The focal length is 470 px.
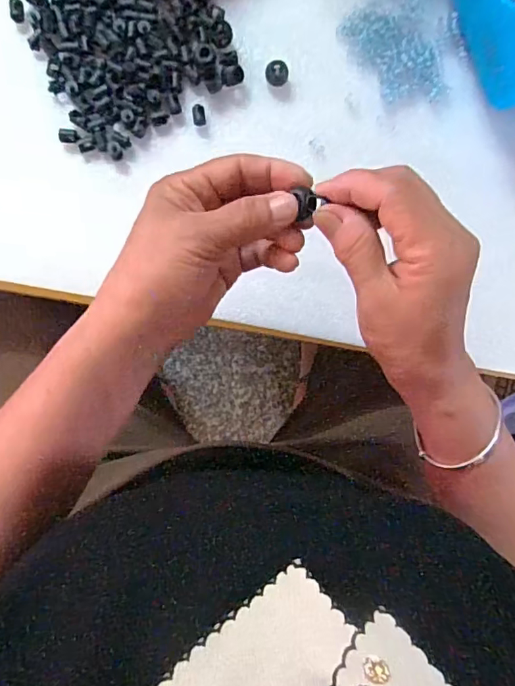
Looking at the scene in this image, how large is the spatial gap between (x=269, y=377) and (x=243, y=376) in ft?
0.165

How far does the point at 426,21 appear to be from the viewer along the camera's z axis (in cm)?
41.7

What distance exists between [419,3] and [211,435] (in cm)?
69.0

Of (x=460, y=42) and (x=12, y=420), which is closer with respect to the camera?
(x=12, y=420)

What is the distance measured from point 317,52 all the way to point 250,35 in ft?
0.182

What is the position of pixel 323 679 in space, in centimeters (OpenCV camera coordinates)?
(2.4, 12.4, 16.2)

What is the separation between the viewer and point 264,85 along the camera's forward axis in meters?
0.406

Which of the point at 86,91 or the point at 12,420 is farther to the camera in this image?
the point at 86,91

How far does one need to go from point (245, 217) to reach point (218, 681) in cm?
20.5

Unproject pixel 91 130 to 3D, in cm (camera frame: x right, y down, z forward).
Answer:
(-12.9, -16.1, 38.6)

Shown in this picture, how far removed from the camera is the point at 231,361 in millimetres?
904

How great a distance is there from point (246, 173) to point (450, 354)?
0.486 ft

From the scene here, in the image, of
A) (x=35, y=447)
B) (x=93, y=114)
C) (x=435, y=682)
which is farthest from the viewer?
(x=93, y=114)

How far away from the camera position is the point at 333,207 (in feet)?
0.815

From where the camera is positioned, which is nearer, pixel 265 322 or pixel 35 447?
pixel 35 447

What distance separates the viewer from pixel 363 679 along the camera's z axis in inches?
6.36

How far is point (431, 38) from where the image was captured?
41.6 centimetres

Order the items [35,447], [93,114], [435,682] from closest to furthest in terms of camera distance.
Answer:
[435,682] < [35,447] < [93,114]

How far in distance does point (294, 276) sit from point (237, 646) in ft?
0.941

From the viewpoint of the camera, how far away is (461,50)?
417mm

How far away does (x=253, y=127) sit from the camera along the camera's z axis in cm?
40.4

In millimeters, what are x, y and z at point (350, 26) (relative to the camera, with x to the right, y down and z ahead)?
(76, -255, 416)

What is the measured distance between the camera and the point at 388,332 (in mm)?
254
